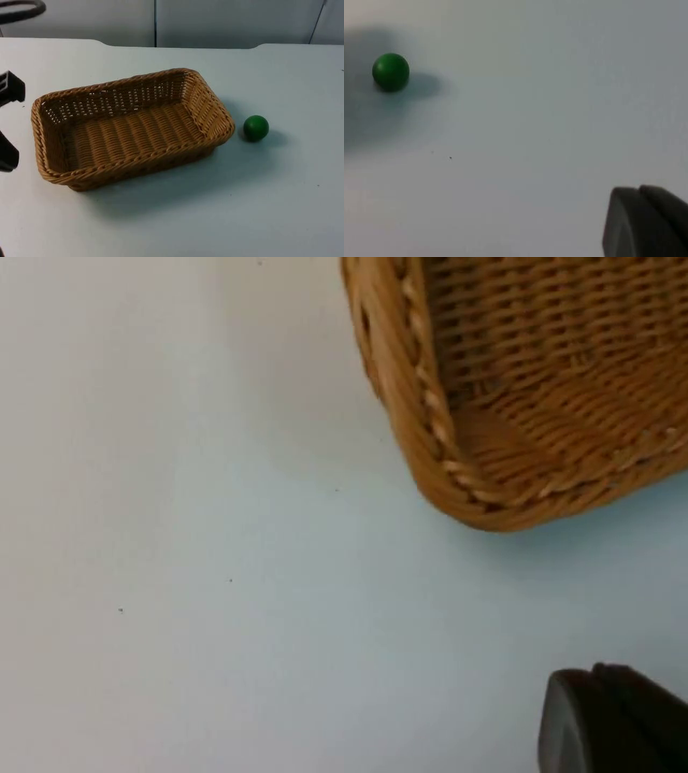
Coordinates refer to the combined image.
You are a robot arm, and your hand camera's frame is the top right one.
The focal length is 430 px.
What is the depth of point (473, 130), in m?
0.486
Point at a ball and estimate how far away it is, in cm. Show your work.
Position in the image: (391, 71)
Opposite edges: (390, 53), (390, 92)
Size in pixels = 92 - 53 = 39 px
True size ≈ 4.7 cm
Distance from the camera = focal length × true size / size in pixels = 430 × 4.7 / 39 = 51.8 cm
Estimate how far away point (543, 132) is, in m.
0.481
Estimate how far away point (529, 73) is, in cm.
54.3
